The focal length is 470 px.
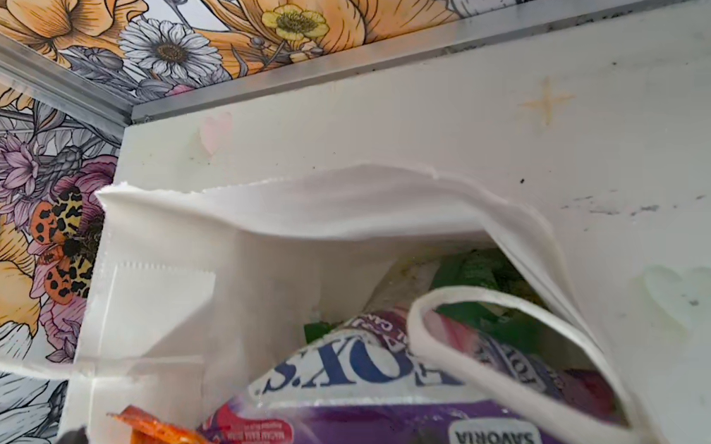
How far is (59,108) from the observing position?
581 mm

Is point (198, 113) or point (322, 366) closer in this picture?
point (322, 366)

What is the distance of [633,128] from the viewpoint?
34.5cm

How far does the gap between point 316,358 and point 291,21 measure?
0.36m

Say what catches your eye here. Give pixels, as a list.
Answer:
- green packet [477, 276]

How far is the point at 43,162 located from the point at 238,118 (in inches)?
11.58

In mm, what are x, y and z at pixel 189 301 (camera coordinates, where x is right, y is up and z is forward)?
(-67, -30, 183)

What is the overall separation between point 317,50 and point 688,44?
29.2cm

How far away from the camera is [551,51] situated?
37.7 centimetres

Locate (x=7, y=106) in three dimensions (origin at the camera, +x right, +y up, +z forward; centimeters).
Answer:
(-44.6, 13.8, 51.9)

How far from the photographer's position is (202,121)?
1.779 ft

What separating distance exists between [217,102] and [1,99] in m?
0.28

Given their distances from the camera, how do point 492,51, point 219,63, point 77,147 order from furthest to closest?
1. point 77,147
2. point 219,63
3. point 492,51

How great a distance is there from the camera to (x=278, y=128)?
0.48 meters

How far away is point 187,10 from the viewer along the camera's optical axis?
1.430ft

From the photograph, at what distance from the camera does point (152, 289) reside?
17.0 cm

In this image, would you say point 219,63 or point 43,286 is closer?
point 219,63

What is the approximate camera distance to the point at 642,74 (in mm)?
349
